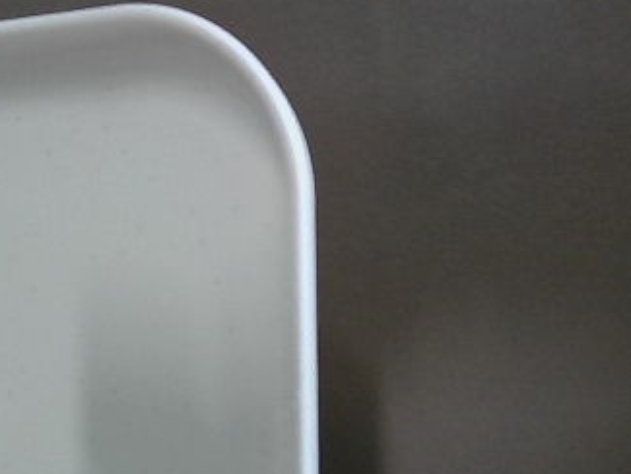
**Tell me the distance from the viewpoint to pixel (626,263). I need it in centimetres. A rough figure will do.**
26 cm, roughly.

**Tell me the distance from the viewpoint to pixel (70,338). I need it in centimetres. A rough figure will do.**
20 cm, roughly.

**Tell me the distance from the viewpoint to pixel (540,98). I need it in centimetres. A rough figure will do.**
26 cm, roughly.

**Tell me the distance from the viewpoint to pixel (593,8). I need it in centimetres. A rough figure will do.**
26 cm, roughly.

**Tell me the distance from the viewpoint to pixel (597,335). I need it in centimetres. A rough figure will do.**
26 cm, roughly.

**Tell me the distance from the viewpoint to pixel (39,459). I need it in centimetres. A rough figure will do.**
20 cm, roughly.

